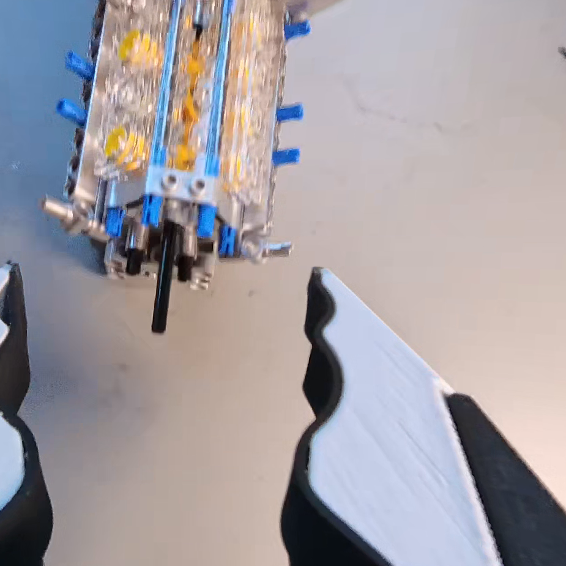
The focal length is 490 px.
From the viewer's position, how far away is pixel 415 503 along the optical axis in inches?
2.91

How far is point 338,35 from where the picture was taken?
0.252 m

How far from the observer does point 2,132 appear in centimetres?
19.4

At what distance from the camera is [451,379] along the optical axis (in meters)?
0.217

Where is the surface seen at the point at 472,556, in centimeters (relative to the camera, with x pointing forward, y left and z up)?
(6.8, -2.3, -3.6)

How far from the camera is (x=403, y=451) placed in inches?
3.25

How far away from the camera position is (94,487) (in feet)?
0.543

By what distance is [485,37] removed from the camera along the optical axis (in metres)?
0.273

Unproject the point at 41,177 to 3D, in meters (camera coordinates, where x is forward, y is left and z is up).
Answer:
(0.194, 0.102, 0.044)

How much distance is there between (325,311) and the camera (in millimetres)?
123

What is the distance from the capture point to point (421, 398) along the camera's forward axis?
95mm
